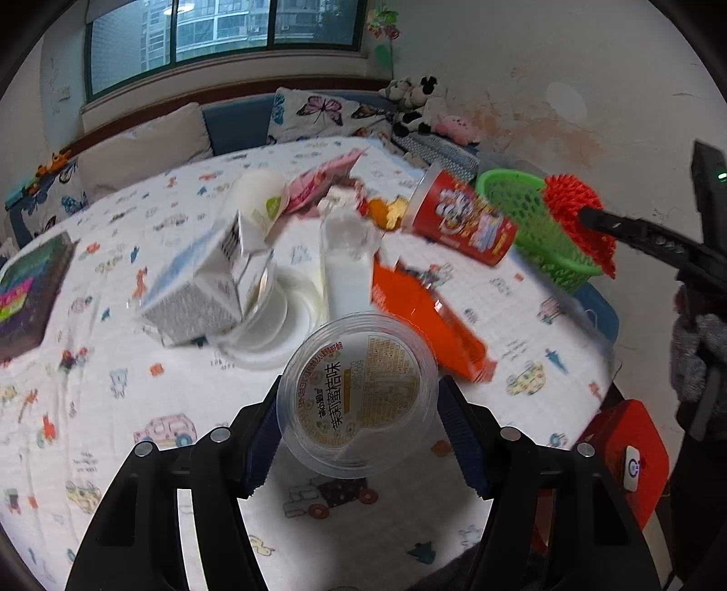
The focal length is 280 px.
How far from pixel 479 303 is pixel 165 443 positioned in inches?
11.49

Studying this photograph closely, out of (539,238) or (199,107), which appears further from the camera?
(199,107)

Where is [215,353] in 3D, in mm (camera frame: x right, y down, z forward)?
(-113, 34, 193)

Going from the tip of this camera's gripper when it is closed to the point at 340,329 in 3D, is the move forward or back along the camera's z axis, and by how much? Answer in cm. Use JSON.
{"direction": "back", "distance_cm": 2.3}

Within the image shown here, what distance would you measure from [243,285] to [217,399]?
0.273ft

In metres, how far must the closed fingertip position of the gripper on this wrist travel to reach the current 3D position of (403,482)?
0.08

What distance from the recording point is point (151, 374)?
0.563ft

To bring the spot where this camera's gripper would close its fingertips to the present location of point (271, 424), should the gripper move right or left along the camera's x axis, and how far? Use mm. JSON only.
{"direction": "left", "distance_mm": 31}

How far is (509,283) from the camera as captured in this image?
0.28m

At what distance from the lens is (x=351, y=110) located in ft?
3.46

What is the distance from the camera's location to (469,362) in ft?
0.53

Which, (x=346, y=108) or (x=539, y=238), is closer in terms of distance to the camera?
(x=539, y=238)

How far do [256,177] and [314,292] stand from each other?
5.75 inches

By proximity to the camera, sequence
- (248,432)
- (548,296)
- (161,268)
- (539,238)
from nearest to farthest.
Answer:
(248,432) < (161,268) < (548,296) < (539,238)

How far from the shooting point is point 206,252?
136 mm

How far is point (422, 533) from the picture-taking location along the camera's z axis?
12.6cm

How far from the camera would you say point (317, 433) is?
0.10m

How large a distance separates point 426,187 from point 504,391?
0.20 m

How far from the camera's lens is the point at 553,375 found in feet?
0.68

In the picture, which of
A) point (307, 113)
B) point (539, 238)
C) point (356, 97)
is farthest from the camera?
point (356, 97)

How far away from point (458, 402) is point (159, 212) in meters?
0.45

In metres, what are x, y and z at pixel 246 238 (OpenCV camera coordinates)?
(-0.076, -0.046, 0.169)

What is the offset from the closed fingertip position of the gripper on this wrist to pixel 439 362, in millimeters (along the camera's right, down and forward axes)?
(45, -4, 26)

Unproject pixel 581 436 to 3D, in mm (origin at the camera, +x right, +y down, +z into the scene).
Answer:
(191, 111, 170)

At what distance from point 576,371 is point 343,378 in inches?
9.72

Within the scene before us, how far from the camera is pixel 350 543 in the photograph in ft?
0.39

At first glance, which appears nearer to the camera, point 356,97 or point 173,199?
point 173,199
